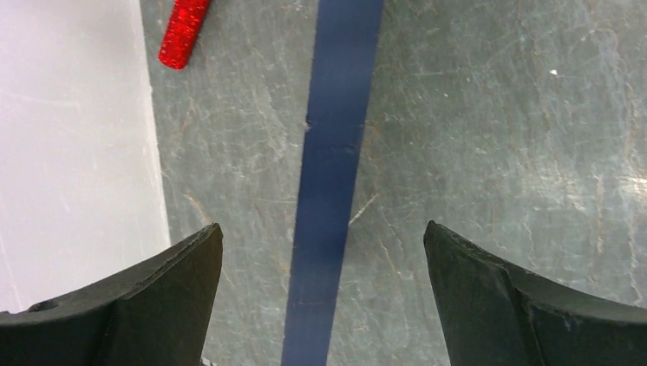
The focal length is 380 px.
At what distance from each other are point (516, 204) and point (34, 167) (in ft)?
2.00

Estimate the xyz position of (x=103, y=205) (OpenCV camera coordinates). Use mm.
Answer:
(-352, 37, 603)

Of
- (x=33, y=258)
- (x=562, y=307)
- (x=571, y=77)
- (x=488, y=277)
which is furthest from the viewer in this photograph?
(x=33, y=258)

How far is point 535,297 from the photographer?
0.08 meters

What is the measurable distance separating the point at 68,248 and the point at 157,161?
7.47 inches

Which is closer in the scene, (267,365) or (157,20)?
(157,20)

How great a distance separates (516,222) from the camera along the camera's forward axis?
378mm

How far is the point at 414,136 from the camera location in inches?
16.24

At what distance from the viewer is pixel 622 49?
0.30 metres

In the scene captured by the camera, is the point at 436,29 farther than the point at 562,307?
Yes

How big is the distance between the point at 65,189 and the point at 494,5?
0.60 metres

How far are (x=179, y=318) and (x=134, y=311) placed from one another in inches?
0.98

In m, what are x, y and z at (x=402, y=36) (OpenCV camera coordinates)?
(0.083, -0.153, 0.392)

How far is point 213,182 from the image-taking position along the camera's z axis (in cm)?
60.0

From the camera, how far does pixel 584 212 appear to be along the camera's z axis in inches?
13.55

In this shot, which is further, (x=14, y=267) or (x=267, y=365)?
(x=267, y=365)

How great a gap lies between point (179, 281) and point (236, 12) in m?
0.47

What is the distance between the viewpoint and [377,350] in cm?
51.3

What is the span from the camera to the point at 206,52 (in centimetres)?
53.9

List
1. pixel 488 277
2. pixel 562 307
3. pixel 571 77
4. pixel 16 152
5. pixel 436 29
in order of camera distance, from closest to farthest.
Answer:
pixel 562 307 → pixel 488 277 → pixel 571 77 → pixel 436 29 → pixel 16 152

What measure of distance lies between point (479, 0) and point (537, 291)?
1.135 ft

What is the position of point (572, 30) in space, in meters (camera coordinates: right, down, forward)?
(0.214, -0.131, 0.316)

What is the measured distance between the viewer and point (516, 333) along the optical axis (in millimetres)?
77
